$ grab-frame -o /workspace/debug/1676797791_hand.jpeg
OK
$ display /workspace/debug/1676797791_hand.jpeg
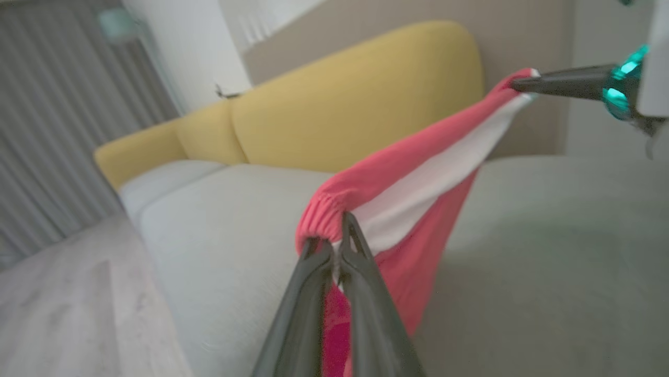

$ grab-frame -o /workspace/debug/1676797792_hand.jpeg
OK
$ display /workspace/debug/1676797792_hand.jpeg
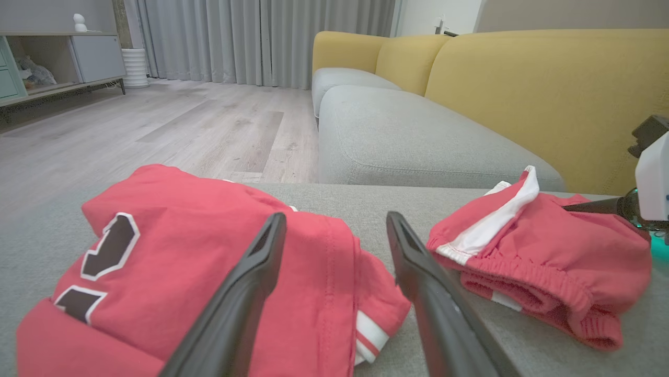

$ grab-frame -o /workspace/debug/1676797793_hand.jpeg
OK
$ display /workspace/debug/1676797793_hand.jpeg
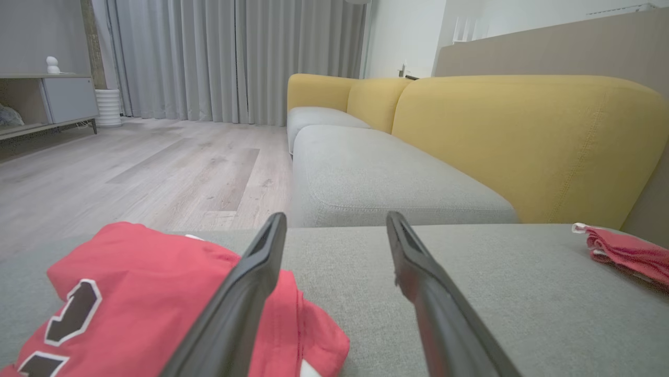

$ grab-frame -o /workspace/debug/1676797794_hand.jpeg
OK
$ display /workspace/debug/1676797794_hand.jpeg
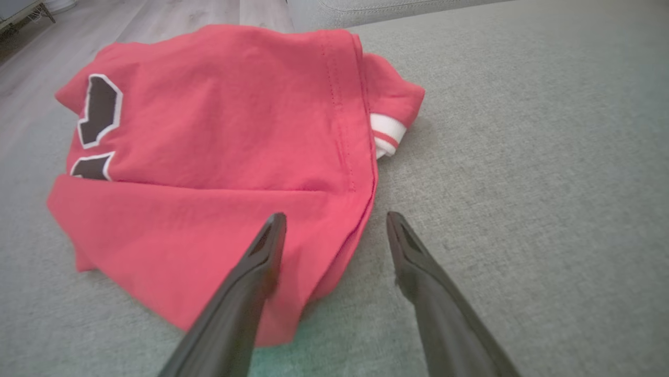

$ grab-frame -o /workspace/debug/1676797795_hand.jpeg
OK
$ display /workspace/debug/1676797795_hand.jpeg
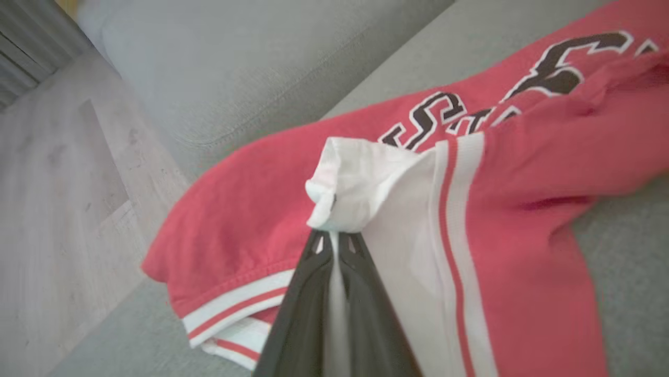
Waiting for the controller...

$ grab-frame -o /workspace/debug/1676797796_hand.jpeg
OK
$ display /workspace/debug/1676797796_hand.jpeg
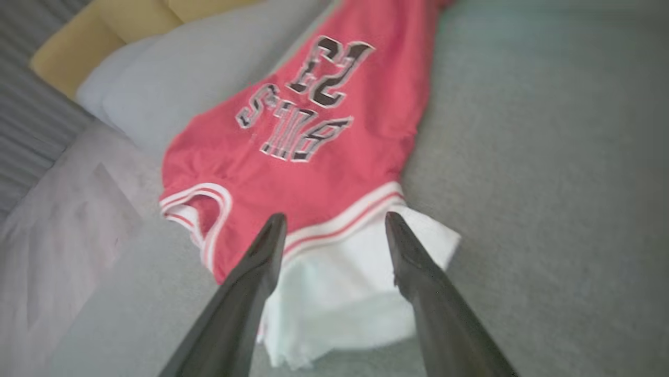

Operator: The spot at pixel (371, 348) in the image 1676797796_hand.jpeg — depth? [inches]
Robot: 5.7 inches
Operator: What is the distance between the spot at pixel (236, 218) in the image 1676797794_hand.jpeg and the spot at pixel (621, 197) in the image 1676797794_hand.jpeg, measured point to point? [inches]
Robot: 7.6 inches
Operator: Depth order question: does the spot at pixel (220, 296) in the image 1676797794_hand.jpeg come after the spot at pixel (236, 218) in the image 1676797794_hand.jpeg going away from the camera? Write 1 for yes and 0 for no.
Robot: 0
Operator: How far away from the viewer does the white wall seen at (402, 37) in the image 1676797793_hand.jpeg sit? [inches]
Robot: 84.7 inches
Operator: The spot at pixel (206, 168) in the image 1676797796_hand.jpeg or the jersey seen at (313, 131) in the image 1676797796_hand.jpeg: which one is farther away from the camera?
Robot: The spot at pixel (206, 168) in the image 1676797796_hand.jpeg
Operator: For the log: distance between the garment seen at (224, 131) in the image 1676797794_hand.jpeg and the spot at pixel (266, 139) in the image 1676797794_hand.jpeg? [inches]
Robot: 0.9 inches
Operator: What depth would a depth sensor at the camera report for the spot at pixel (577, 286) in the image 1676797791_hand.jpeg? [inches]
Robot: 9.5 inches
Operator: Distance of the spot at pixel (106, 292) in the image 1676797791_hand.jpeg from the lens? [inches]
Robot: 48.9 inches
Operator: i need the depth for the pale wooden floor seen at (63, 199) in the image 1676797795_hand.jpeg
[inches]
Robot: 37.9 inches
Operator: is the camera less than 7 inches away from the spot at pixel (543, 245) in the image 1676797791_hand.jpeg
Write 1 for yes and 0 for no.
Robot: 0
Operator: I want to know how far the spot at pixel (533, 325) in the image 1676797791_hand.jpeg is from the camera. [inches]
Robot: 8.8 inches
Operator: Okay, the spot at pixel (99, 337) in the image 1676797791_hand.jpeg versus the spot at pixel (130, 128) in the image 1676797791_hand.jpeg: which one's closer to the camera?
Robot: The spot at pixel (99, 337) in the image 1676797791_hand.jpeg
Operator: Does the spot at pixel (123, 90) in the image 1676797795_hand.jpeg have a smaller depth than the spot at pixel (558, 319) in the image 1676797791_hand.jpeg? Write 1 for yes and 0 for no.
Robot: 0
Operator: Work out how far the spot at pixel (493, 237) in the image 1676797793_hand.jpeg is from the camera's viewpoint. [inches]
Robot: 15.5 inches
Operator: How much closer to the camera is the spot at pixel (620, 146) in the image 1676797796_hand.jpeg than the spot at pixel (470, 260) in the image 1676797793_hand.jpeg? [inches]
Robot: 6.9 inches
